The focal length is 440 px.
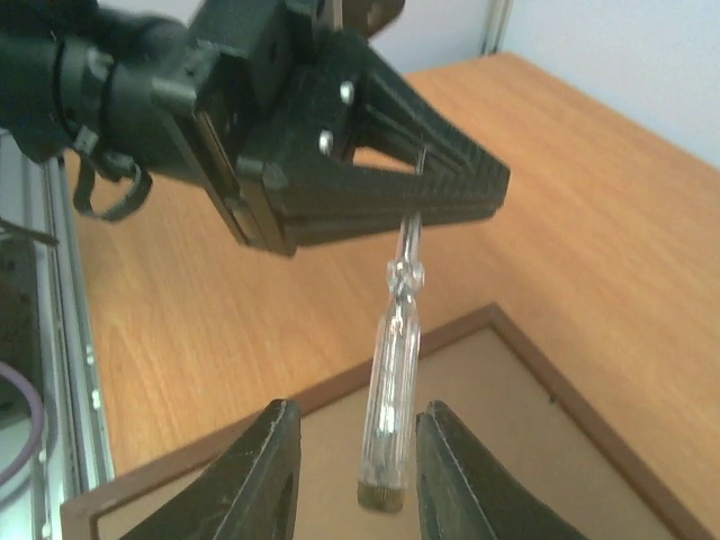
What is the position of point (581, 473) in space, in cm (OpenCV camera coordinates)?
(14.7, 13.5, 28.7)

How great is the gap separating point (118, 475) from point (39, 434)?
0.06 m

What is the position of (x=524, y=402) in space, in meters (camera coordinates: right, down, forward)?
(0.122, 0.098, 0.320)

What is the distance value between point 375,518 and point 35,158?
26.1 centimetres

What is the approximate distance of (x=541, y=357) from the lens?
339 mm

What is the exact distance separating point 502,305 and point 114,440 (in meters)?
0.32

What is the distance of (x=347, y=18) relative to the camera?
0.18 meters

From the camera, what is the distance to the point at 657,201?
0.49m

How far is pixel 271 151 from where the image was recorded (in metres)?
0.13

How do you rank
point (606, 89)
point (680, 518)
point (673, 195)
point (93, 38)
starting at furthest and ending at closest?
point (606, 89), point (673, 195), point (680, 518), point (93, 38)

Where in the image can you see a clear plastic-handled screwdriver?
(389, 371)

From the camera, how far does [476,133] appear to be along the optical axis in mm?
576

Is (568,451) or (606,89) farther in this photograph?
(606,89)

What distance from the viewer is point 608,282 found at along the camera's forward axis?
40.6cm

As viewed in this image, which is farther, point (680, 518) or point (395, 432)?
point (680, 518)

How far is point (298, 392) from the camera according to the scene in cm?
32.8

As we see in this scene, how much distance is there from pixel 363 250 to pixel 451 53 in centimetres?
50.8

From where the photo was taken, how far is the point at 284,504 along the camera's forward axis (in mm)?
83
